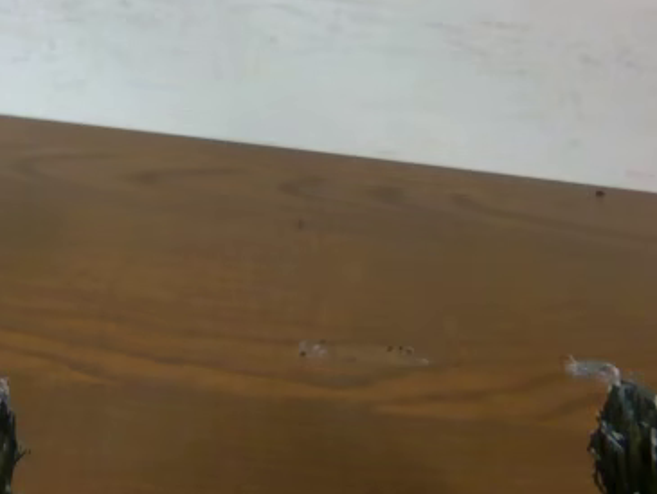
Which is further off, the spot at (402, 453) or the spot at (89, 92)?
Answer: spot at (89, 92)
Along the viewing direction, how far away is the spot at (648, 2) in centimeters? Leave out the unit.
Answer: 54.8
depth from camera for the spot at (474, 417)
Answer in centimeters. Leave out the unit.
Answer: 33.3
